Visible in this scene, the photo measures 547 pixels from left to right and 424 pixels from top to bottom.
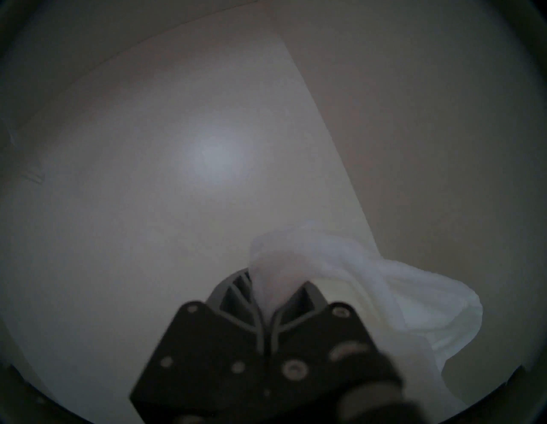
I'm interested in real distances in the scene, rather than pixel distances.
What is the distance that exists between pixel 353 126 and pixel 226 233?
0.917 ft

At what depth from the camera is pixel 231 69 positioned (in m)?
0.351

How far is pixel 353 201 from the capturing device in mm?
397

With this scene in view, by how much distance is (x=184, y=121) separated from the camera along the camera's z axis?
344 mm

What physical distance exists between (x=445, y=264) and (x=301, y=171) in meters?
0.265

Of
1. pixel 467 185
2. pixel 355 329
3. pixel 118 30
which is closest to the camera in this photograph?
pixel 355 329

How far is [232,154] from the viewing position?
359 millimetres

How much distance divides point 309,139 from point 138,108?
1.012 feet

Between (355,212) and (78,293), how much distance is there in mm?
556

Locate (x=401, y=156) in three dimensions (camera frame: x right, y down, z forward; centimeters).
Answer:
(17.4, -7.0, 25.9)

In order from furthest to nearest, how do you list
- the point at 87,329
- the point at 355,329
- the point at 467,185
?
the point at 87,329
the point at 467,185
the point at 355,329

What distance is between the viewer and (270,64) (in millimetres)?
361

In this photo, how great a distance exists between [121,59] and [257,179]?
1.128 ft

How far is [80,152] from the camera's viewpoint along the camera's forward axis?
1.039ft

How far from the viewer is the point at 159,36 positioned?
32.7cm

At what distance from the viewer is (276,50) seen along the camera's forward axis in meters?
0.361

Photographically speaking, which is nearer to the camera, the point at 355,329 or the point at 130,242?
the point at 355,329

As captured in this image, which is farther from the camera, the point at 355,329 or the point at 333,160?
the point at 333,160

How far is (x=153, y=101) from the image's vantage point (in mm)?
334

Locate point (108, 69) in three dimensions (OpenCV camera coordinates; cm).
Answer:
(-30.3, -26.2, 31.6)

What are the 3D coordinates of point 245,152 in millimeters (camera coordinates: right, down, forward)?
(-44, -99, 362)

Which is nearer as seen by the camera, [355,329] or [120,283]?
[355,329]

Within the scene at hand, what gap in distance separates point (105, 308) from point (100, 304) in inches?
0.44
